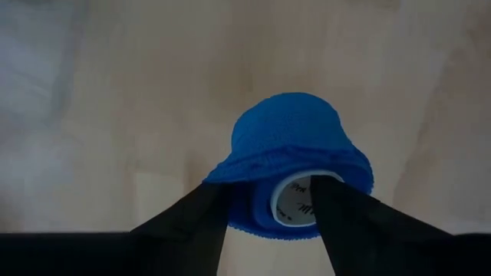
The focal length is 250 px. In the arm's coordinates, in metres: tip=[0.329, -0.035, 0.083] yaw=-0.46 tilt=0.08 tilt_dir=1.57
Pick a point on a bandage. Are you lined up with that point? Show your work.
Bandage: at (295, 165)
Spot straight below the gripper: (270, 183)
Offset right in the picture ≈ 0.009 m
Offset up in the picture ≈ 0.014 m
Picture right, in the arm's axes = (cos(yaw), sin(yaw)) = (cos(-0.46), sin(-0.46)) = (0.896, -0.444)
Picture up, in the arm's axes = (-sin(yaw), cos(yaw)) = (0.444, 0.896)
Move = offset right · picture right + offset up · picture up = 0.009 · (0.896, -0.444) + 0.014 · (0.444, 0.896) = (0.014, 0.009) m
New position = tip + move = (0.329, -0.035) + (0.014, 0.009) = (0.343, -0.026) m
Length of the move = √(0.014² + 0.009²) = 0.017 m
Lined up (within 0.02 m)? 0.017 < 0.02, so yes
